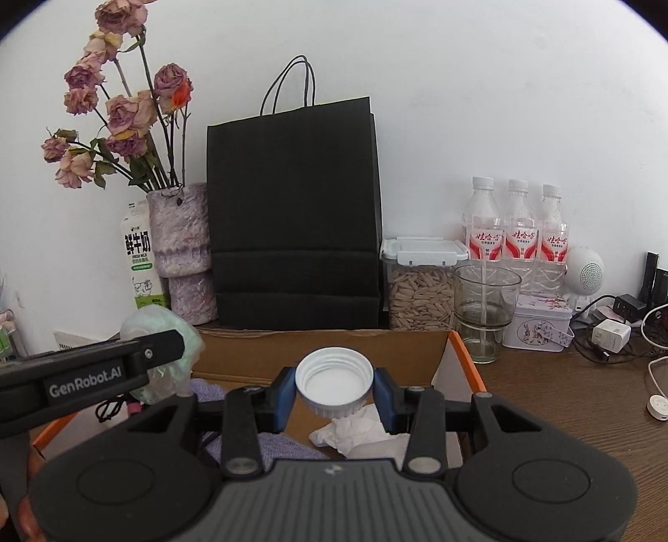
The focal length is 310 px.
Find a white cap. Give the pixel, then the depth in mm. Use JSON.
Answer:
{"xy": [335, 381], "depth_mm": 128}

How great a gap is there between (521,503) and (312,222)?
39.7 cm

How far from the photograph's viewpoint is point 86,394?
82 millimetres

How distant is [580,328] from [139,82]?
101.0cm

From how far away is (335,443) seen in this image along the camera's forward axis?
238 millimetres

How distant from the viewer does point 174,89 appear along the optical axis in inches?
11.88

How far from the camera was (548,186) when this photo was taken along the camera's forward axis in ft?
1.258

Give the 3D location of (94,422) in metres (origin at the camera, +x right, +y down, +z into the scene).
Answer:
(-0.215, 0.108, 0.198)

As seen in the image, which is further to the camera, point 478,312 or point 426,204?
point 426,204

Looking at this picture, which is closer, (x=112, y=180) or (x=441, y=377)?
(x=441, y=377)

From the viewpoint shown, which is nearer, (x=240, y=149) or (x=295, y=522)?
(x=295, y=522)

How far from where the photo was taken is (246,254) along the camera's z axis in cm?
44.1

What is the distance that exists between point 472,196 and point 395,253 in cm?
16.5

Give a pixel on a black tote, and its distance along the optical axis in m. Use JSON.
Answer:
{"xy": [293, 209], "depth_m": 0.405}

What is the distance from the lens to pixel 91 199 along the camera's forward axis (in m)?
0.602

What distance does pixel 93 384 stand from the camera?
0.283 ft

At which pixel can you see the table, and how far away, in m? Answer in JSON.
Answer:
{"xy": [564, 417], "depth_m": 0.241}

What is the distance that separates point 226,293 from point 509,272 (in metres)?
0.413

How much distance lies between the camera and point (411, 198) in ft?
1.538

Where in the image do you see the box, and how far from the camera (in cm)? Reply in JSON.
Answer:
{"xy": [264, 353], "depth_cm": 33.0}

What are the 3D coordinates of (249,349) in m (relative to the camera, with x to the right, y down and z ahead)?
(-0.095, 0.053, 0.331)
